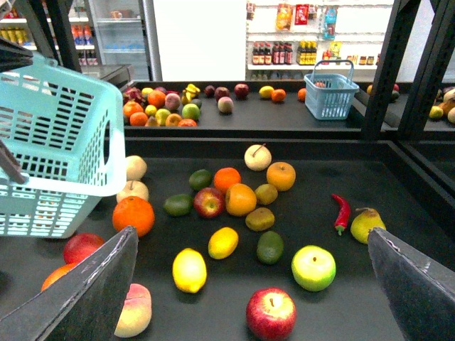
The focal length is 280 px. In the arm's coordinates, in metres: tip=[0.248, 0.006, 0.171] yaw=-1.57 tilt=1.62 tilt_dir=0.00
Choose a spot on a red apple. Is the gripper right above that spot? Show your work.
Red apple: at (271, 313)
Spot straight below the gripper: below the picture
Offset right in the picture ≈ 0.053 m
Offset up in the picture ≈ 0.219 m
Picture right, in the arm's axes = (cos(yaw), sin(yaw)) = (cos(-1.57), sin(-1.57)) = (0.001, -1.000)
Picture up, in the arm's axes = (-sin(yaw), cos(yaw)) = (1.000, 0.001)
Move = offset right · picture right + offset up · picture up = 0.053 · (0.001, -1.000) + 0.219 · (1.000, 0.001) = (0.219, -0.053) m
Goal = tip + move = (0.248, 0.006) + (0.219, -0.053) = (0.467, -0.047) m
Distance to move = √(0.219² + (-0.053)²) = 0.225 m
Lined up (within 0.02 m)? 0.225 ≥ 0.02, so no
